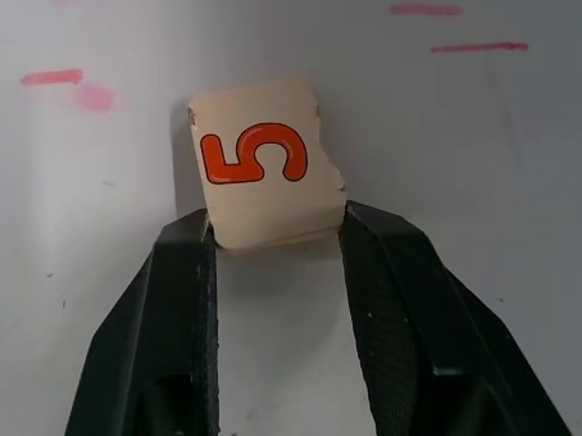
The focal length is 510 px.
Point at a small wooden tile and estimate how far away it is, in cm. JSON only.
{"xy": [273, 187], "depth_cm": 9.8}
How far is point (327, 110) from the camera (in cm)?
11.0
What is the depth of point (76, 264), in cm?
10.5
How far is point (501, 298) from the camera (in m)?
0.10
